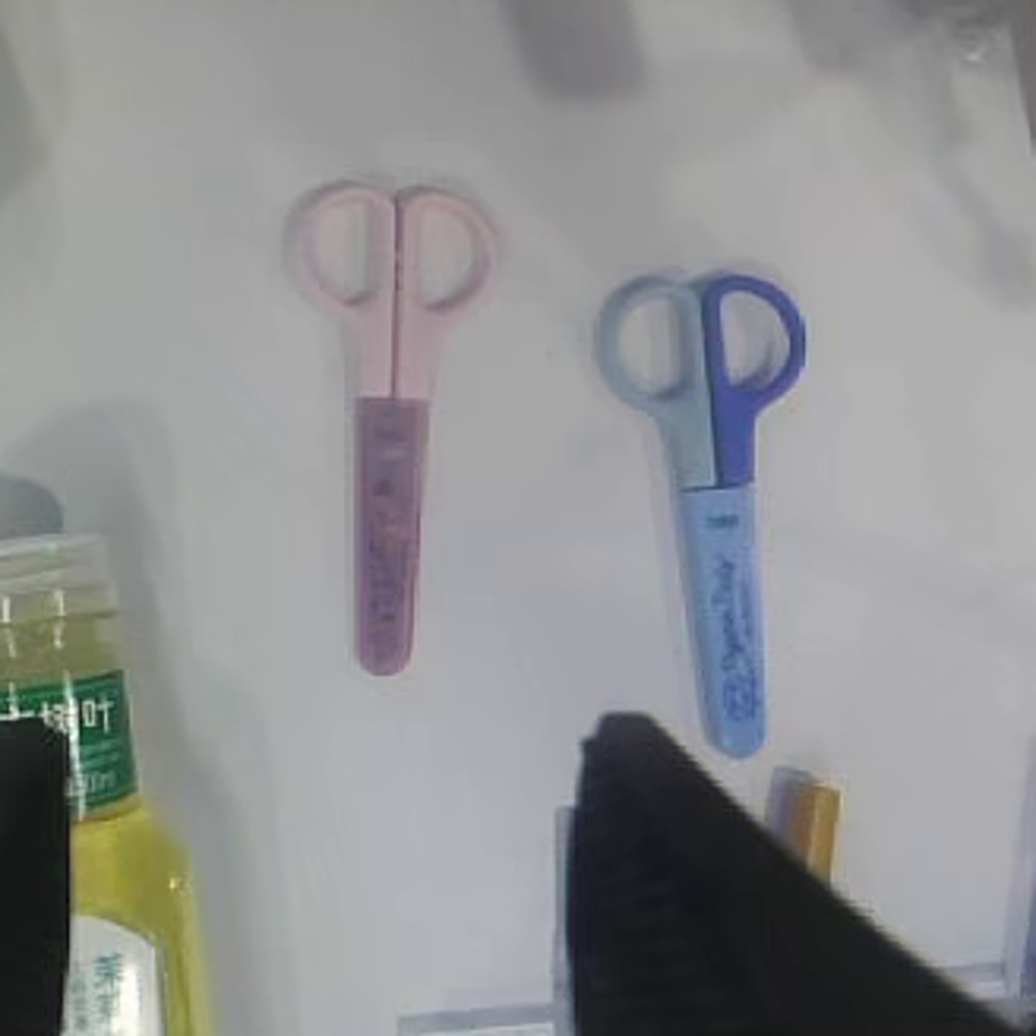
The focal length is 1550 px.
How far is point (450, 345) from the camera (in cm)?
39.6
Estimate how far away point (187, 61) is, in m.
0.391
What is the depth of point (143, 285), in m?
0.385
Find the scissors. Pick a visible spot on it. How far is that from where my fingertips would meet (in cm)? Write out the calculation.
Where the fingertips would meet: pixel (324, 826), depth ≈ 12.0 cm
Scissors: pixel (712, 405), depth ≈ 39.9 cm
Ahead = object depth - fingertip depth = 39.9 - 12.0 = 27.9 cm
Right of the fingertips ≈ 10.5 cm
Down from the fingertips ≈ -3.5 cm
Distance = sqrt(ahead^2 + right^2 + down^2) = sqrt(27.9^2 + 10.5^2 + (-3.5)^2) = 30.0 cm
